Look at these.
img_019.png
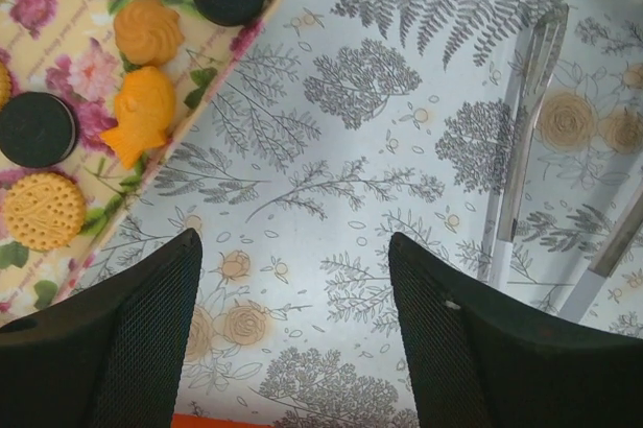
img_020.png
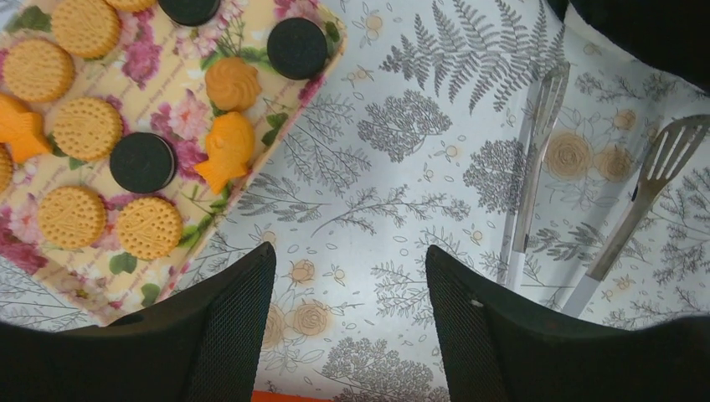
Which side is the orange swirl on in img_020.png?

Left.

